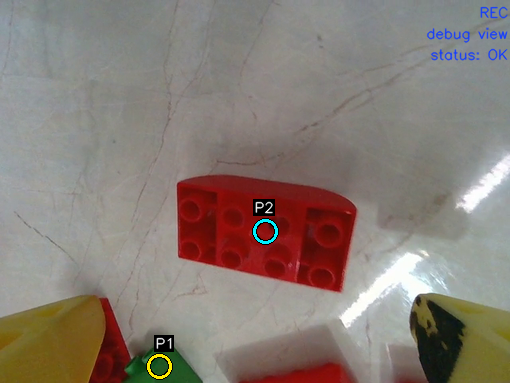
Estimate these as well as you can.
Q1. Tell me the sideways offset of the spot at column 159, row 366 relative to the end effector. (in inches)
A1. left: 1.9 inches

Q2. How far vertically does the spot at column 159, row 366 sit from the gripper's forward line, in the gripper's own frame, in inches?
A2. down: 3.1 inches

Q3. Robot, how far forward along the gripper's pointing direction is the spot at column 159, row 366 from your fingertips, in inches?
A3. around 1.4 inches

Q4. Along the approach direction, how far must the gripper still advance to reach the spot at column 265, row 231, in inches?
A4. around 0.9 inches

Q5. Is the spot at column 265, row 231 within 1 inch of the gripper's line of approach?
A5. yep

